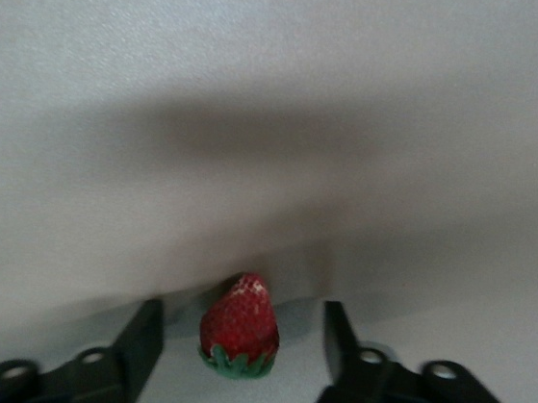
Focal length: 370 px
**Question:** How far does the strawberry sit from the gripper fingertips?
A. 3.6 cm
B. 1.8 cm
C. 0.9 cm
**Answer:** A.

